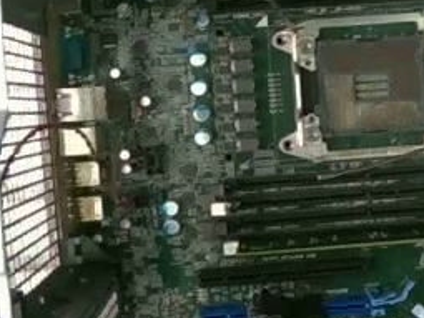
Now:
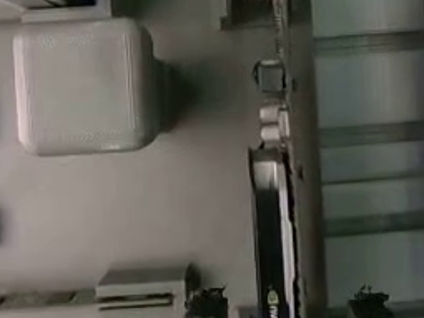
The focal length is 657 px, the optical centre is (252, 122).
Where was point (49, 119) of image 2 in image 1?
out of view
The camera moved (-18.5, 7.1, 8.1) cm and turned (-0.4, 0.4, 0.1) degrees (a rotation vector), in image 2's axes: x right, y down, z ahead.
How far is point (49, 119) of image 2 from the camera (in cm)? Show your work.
In image 1: out of view, so can't triangulate
Estimated depth ~ 13.7 cm
